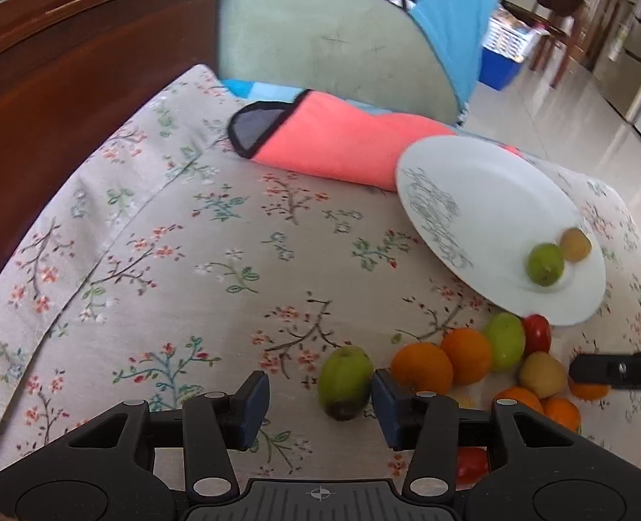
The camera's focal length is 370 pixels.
For the surface at <394, 466> versus the surface at <507, 89>, the deeper object is the surface at <507, 89>.
The estimated depth of the surface at <206, 292> from the camera is 20.6 cm.
The estimated distance from the surface at <206, 292> to the surface at <433, 428> is 15.9 cm.
The camera sees the surface at <433, 428> at a depth of 7.9 cm.
The surface at <345, 322> and the surface at <484, 278> are 9.9 cm apart.
Measured from the camera, the surface at <464, 265> is 22.7 cm away.
The depth of the surface at <345, 322> is 20.6 cm.
